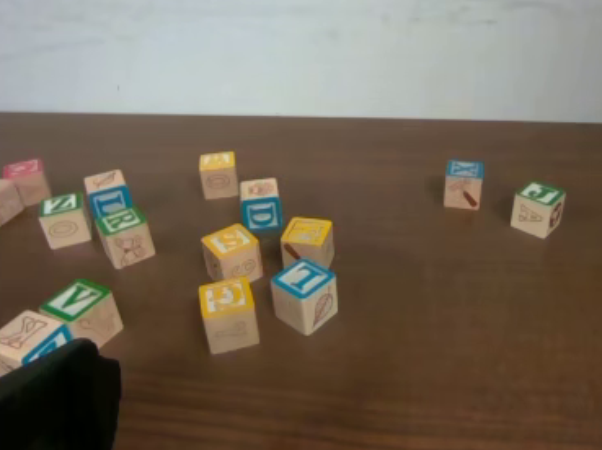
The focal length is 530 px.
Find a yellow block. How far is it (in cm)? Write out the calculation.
Pixel: (227, 297)
Endpoints: (201, 302), (251, 292)
Apparent span = sqrt((251 - 201)^2 + (302 - 292)^2) = 51 px
True span: about 3.0 cm
Distance = focal length * true span / apparent span = 530 * 3.0 / 51 = 31.2 cm
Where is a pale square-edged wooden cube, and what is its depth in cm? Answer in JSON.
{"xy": [31, 336], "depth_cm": 29.4}
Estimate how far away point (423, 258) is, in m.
0.40
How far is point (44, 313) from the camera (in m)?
0.31
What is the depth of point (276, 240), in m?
0.42
